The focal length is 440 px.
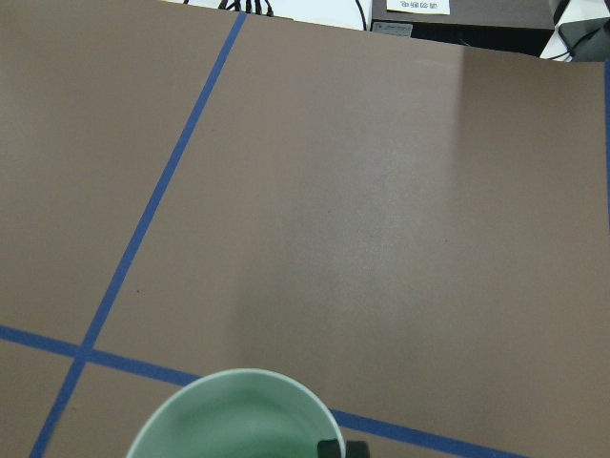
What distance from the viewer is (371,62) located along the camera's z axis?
0.472 m

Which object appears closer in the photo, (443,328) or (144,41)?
(443,328)

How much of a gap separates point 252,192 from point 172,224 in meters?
0.075

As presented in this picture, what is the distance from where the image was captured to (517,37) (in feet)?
1.817

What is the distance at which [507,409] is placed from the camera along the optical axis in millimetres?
315

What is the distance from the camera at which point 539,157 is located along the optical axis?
41.4 centimetres

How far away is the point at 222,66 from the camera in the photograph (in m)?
0.472

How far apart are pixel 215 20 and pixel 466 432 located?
1.576ft

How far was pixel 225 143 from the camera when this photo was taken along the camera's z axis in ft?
1.394

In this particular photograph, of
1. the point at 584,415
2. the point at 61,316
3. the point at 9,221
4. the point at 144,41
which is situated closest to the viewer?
the point at 584,415

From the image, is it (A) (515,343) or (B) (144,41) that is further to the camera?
(B) (144,41)

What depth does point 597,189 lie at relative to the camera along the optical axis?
398 millimetres

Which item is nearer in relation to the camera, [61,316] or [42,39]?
[61,316]

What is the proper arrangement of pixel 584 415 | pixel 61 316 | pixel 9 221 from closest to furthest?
1. pixel 584 415
2. pixel 61 316
3. pixel 9 221

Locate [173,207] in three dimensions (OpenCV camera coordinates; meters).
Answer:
(-0.117, -0.018, 0.393)

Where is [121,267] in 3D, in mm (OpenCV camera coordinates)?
(-153, 34, 367)

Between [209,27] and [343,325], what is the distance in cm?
36.9

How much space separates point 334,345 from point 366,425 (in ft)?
0.195

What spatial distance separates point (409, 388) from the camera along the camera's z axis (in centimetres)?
32.3

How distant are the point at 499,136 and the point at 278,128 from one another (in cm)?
21.5

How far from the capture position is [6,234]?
0.382 m

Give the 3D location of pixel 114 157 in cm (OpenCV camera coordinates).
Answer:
(-18.1, -6.6, 41.8)

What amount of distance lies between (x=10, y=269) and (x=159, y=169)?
149 millimetres
